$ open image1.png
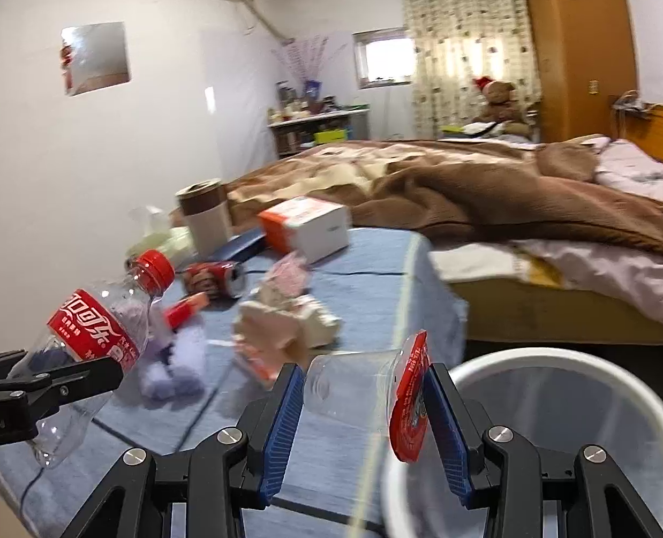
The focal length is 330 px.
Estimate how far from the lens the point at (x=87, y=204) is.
1.182 m.

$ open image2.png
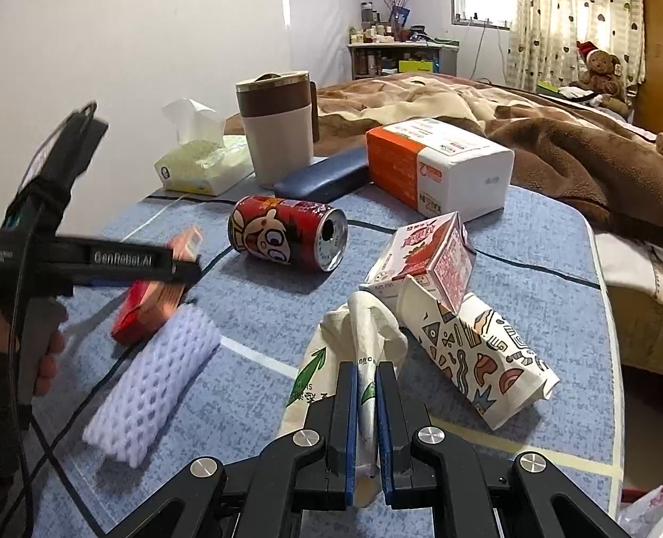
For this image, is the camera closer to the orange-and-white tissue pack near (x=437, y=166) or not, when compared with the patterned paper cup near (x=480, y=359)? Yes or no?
No.

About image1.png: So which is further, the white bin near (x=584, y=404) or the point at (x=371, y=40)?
The point at (x=371, y=40).

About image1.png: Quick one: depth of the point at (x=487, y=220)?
0.662 m.

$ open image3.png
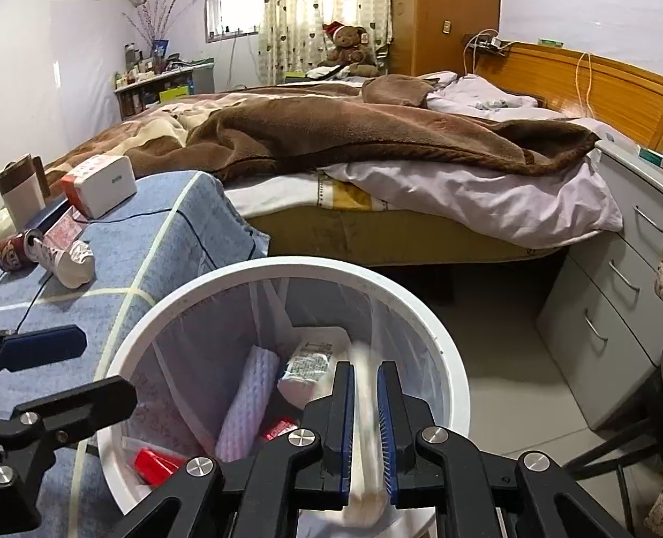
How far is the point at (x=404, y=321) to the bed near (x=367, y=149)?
0.466 m.

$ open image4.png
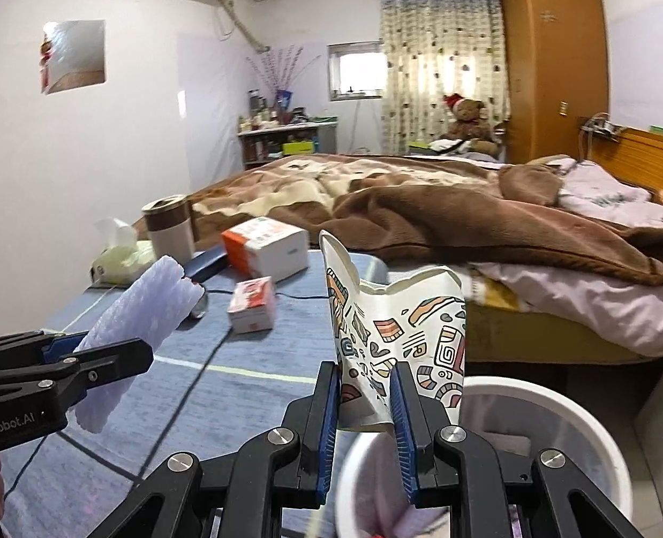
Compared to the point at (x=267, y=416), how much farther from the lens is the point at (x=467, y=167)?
1.257 m.

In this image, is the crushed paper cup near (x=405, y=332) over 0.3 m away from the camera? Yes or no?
No.

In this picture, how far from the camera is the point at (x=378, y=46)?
2.264 m.

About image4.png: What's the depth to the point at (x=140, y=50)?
1.329 m.

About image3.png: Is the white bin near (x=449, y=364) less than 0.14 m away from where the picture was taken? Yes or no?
No.

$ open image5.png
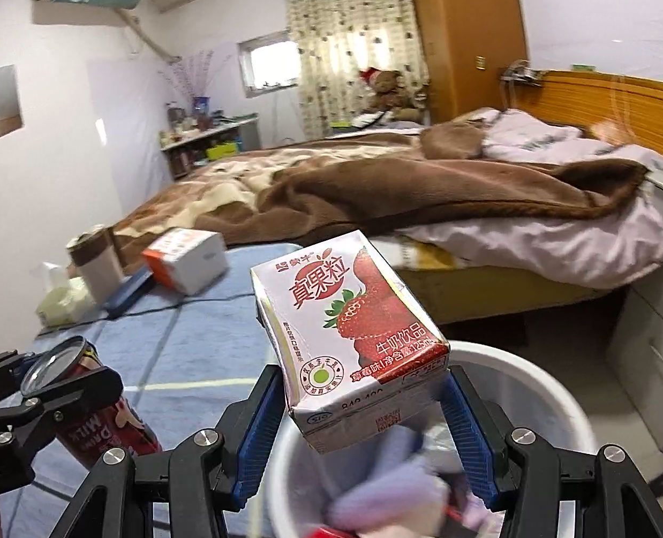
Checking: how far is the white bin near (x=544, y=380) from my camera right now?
0.214 m.

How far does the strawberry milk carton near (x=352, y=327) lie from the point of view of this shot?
0.103 m.

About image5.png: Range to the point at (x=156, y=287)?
0.516 m.

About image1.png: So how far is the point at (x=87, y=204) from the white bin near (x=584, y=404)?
1.715 m.

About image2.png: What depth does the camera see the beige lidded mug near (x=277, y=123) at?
0.333 m.

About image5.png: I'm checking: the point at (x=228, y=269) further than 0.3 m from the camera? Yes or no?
Yes.

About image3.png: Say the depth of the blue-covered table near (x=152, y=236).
0.332 m.

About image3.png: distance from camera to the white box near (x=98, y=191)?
0.387 m.

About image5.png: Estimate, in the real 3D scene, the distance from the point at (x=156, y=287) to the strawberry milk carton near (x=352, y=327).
0.517 m.

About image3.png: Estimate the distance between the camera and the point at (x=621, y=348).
0.468 m.

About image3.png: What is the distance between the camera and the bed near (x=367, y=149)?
0.609 m.

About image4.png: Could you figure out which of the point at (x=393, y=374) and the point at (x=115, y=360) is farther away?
The point at (x=115, y=360).

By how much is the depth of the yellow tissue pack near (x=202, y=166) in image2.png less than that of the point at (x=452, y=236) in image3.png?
0.278 m.

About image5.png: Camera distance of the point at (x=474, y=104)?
1.676 m.

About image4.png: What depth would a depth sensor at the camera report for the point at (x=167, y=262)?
0.166 m.

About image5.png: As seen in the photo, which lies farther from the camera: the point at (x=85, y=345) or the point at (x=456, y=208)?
The point at (x=456, y=208).

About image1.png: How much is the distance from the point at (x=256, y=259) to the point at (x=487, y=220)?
0.489 m.

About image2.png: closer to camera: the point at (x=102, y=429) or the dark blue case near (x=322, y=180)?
The point at (x=102, y=429).

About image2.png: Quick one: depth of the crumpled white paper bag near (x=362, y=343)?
0.126 m.

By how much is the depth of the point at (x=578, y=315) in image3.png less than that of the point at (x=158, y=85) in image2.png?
0.467 m.

